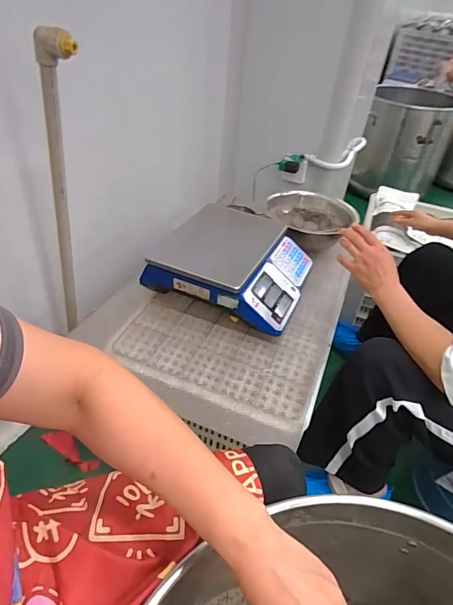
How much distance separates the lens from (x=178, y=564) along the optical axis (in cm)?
37.5

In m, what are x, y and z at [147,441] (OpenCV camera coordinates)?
(-0.069, 0.121, 0.337)

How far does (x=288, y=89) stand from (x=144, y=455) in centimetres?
107.2

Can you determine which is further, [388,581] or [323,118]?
[323,118]

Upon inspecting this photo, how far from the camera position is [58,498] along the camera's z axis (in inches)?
17.42

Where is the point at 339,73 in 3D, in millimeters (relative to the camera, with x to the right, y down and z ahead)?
(318, -643, 1114)

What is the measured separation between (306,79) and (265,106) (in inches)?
6.01

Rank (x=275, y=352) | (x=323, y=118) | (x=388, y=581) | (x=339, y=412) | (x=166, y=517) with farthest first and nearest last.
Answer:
1. (x=323, y=118)
2. (x=339, y=412)
3. (x=275, y=352)
4. (x=388, y=581)
5. (x=166, y=517)

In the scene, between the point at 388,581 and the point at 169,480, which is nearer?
the point at 169,480

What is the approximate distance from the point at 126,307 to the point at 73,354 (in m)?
0.521

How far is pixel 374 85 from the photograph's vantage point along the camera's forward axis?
1.883 meters

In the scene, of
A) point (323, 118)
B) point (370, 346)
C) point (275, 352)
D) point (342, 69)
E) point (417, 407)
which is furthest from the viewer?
point (323, 118)

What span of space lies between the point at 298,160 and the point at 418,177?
0.951 meters

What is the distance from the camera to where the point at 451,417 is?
616 millimetres

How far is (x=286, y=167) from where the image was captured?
1341mm

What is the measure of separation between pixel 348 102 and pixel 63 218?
92.5cm

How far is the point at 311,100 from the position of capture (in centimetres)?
116.2

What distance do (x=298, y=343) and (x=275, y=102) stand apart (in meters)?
0.747

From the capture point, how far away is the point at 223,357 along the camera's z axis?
0.761 metres

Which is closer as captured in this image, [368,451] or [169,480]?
[169,480]

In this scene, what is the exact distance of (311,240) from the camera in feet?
3.276

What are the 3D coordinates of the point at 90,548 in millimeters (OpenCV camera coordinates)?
(-132, 239, 372)

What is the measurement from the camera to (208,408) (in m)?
0.676
